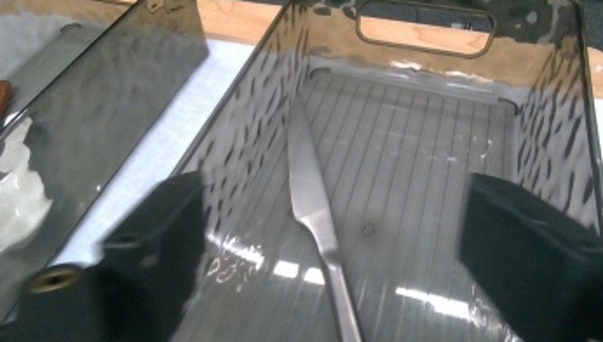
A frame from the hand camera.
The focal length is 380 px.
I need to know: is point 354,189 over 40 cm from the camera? No.
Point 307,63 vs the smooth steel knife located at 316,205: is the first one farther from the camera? Yes.
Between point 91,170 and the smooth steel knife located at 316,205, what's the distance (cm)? 13.2 cm.
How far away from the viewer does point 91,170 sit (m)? 0.218 m.
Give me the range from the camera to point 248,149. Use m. 0.208 m.
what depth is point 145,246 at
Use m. 0.065 m.
